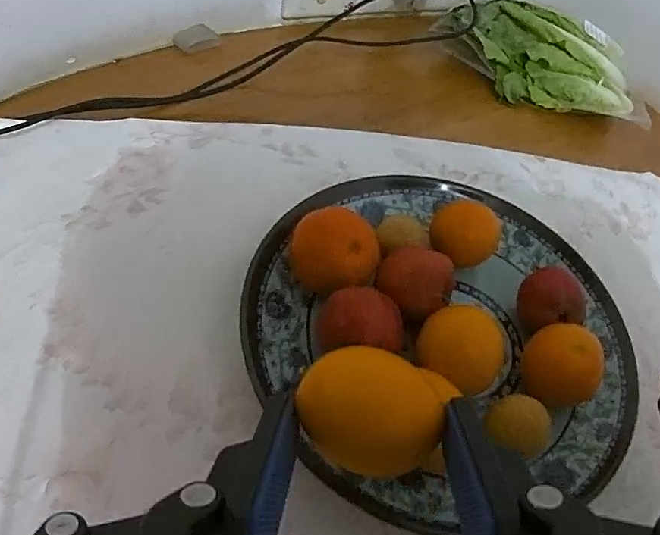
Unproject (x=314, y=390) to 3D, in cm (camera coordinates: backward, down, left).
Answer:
(-11.0, 3.0, 0.4)

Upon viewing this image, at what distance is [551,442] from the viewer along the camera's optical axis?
16.1 cm

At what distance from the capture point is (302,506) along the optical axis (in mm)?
142

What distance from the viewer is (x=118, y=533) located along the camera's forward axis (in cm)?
7.2

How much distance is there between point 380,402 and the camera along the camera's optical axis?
0.10 metres

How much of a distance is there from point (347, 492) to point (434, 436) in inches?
1.60

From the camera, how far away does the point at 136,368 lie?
16.5 cm

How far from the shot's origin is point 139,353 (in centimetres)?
16.9

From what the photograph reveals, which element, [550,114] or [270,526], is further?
[550,114]

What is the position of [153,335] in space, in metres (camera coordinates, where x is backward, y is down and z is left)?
(-0.176, 0.026, 0.071)

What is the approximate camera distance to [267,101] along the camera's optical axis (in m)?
0.31

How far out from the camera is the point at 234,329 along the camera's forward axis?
0.18 metres

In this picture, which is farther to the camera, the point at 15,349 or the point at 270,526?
the point at 15,349

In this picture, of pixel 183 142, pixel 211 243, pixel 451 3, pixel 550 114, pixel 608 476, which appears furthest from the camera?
pixel 451 3

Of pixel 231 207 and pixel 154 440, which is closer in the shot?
pixel 154 440

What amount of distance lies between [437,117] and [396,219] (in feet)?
0.57

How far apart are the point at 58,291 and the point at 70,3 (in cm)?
24.5

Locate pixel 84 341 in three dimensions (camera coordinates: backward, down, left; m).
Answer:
(-0.168, 0.028, 0.099)

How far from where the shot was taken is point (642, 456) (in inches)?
6.59

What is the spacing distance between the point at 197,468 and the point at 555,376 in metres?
0.14

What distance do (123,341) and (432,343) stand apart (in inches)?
4.67

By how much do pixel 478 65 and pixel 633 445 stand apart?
1.126 ft

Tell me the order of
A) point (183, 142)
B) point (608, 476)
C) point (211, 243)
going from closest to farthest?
point (608, 476) < point (211, 243) < point (183, 142)
